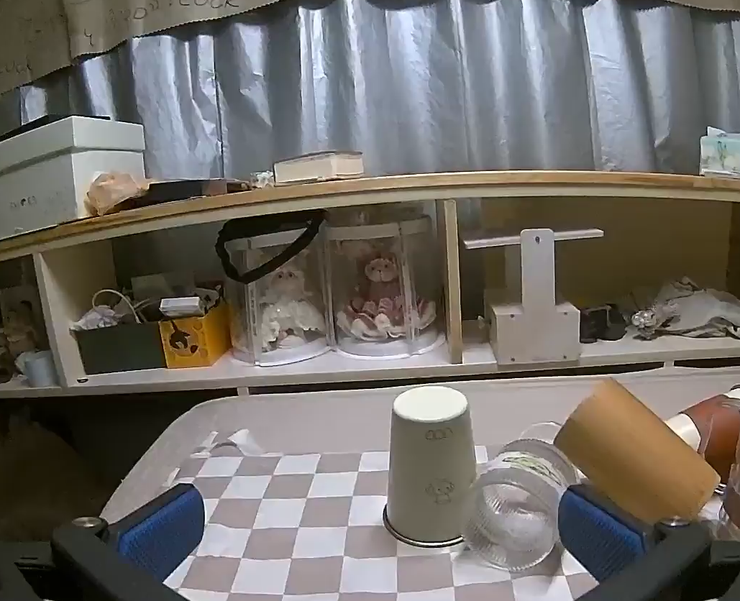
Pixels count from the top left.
**Question:** Please compute the straight-line distance between pixel column 325, row 34 and the checkered table at column 311, row 566.
**Answer:** 96.7 cm

**Question:** Pixel column 267, row 127 nearer to the lens than pixel column 400, row 380? Write 1 for yes and 0 for no.
**Answer:** 0

**Question:** What distance separates the checkered table at column 311, row 566 from the camera?
**Answer:** 36.0 cm

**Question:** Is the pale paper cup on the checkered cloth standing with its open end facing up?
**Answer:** No, it's upside down

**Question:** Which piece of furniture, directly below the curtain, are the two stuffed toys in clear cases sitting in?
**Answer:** The wooden shelf unit

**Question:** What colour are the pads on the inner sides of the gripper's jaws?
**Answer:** The pads are blue.

**Question:** In this photo, does pixel column 325, row 34 lie less than 50 cm from the point the shot was taken from? Write 1 for yes and 0 for no.
**Answer:** 0

